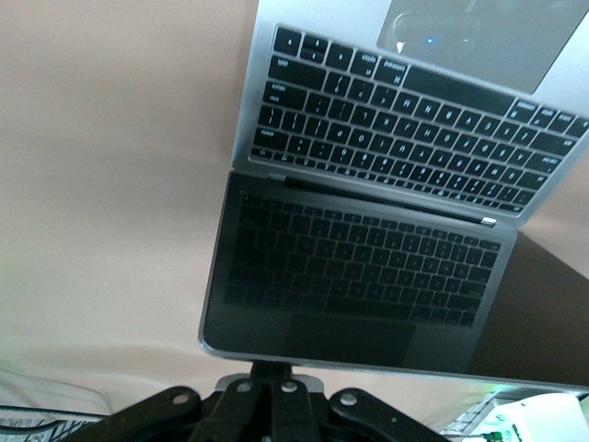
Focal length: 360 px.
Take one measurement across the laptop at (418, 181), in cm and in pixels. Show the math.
Physical span ≈ 30.2 cm
Endpoints: (233, 168), (551, 191)
Apparent span = √((551 − 233)² + (191 − 168)²) = 319 px
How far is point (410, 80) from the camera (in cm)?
26.7
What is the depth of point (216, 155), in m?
0.301
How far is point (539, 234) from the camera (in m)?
0.379
